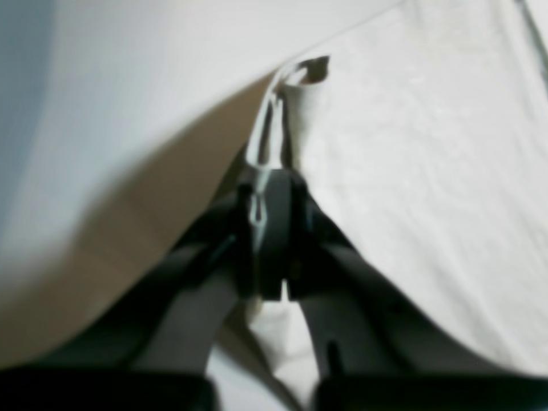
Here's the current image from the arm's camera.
The spot at (101, 68) sits 6 in from the camera.
In camera coordinates, the spot at (21, 345) has a depth of 5 in.
Looking through the camera, the spot at (3, 81) is about 6 in away.
The z-distance from the camera to the spot at (30, 112) is 6 in.
Measured from the camera, the spot at (5, 51) is 6 in away.
In the real scene, the spot at (21, 345) and the spot at (3, 81) are separated by 5 in, point to point.
